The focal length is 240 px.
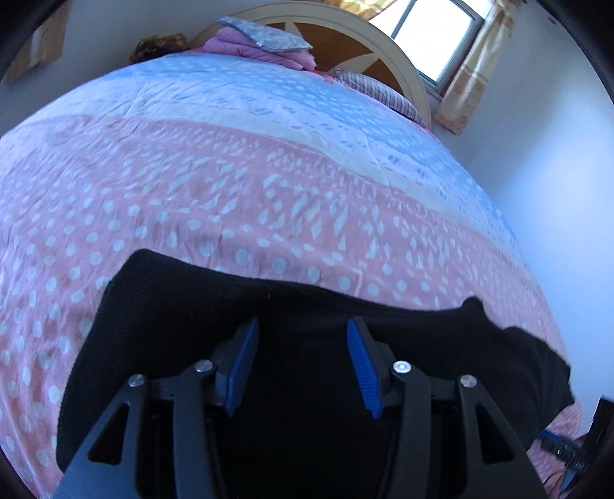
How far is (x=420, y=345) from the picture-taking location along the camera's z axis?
13.1 cm

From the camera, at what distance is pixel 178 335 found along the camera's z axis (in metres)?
0.09

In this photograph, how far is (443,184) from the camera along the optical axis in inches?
17.87

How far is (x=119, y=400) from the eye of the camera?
4.8cm

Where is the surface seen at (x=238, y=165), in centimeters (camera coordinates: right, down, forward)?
(-6.0, -9.4, 20.9)

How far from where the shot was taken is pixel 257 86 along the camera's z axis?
419 millimetres

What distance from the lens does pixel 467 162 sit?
163.2 centimetres

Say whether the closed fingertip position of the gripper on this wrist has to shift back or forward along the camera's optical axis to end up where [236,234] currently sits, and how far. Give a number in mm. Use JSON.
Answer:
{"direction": "forward", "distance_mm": 29}

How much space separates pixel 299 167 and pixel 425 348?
0.21 metres

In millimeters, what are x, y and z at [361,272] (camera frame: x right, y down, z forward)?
(49, 8, 184)

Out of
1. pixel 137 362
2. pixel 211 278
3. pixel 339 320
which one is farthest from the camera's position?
pixel 339 320

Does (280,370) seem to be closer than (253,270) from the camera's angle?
Yes

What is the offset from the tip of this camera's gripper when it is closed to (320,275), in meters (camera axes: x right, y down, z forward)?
(0.015, -0.026, 0.035)

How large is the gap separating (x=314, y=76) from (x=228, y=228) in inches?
44.89

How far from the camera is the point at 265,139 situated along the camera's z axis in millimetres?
252

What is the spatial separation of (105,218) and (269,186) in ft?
0.47

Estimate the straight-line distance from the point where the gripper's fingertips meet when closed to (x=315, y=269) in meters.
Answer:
0.05

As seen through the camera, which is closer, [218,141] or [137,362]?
[137,362]

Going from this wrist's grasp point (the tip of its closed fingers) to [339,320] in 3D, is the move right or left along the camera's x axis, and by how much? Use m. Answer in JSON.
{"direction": "right", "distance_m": 0.022}

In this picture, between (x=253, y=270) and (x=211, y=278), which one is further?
(x=253, y=270)

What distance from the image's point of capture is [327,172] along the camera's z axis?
25.8 cm

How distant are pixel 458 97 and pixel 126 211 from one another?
6.880ft

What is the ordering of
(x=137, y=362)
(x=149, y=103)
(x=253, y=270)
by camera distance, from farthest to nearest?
(x=149, y=103) > (x=253, y=270) > (x=137, y=362)

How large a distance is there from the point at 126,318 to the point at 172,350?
0.02m

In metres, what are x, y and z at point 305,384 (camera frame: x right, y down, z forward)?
(0.003, 0.060, 0.104)

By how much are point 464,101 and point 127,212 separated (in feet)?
6.84

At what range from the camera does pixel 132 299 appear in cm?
7.9
